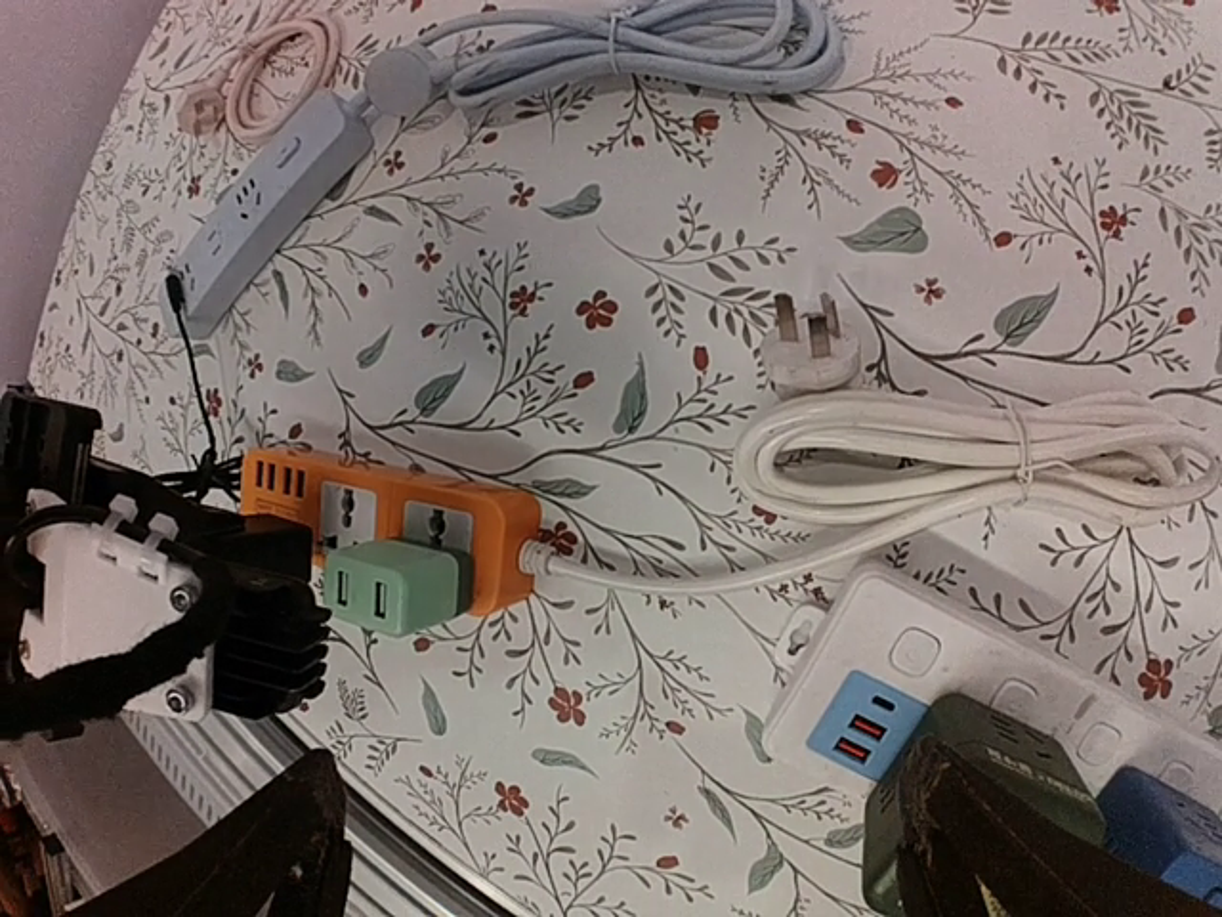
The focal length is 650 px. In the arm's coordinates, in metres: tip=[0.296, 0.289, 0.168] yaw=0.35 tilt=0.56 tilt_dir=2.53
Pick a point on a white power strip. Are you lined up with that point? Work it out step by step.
White power strip: pixel (898, 648)
Going straight down, the gripper lands at: (759, 597)
Error right in the image ≈ 0.052 m
Error up in the image ≈ -0.012 m
Image right, in the arm's axes = (cos(yaw), sin(yaw)) = (cos(0.35), sin(0.35)) = (0.939, 0.343)
Image up, in the arm's axes = (-sin(yaw), cos(yaw)) = (-0.343, 0.939)
Move = error right × image right + error up × image up = 0.052 × (0.939, 0.343) + (-0.012) × (-0.343, 0.939) = (0.053, 0.007) m
Goal = tip + move = (0.296, 0.289) + (0.053, 0.007) = (0.349, 0.296) m
Length of the move = √(0.053² + 0.007²) = 0.053 m
Lined up (within 0.02 m)? 0.053 ≥ 0.02, so no
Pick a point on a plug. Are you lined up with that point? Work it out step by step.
Plug: pixel (812, 358)
Going straight down, the gripper lands at: (759, 597)
Error right in the image ≈ 0.024 m
Error up in the image ≈ 0.085 m
Image right, in the arm's axes = (cos(yaw), sin(yaw)) = (cos(0.35), sin(0.35)) = (0.939, 0.343)
Image up, in the arm's axes = (-sin(yaw), cos(yaw)) = (-0.343, 0.939)
Move = error right × image right + error up × image up = 0.024 × (0.939, 0.343) + 0.085 × (-0.343, 0.939) = (-0.007, 0.088) m
Goal = tip + move = (0.296, 0.289) + (-0.007, 0.088) = (0.289, 0.377) m
Length of the move = √((-0.007)² + 0.088²) = 0.088 m
Lined up (within 0.02 m)? 0.088 ≥ 0.02, so no
